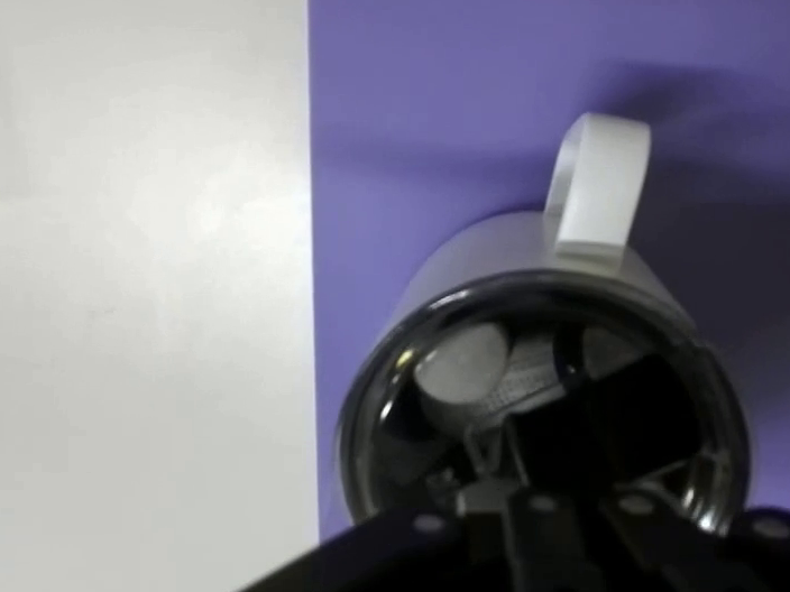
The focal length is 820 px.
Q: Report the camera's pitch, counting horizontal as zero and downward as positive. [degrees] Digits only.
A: 74
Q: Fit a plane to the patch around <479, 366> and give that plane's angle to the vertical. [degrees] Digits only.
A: 77
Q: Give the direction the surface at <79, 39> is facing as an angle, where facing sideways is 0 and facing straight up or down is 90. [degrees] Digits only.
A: 90
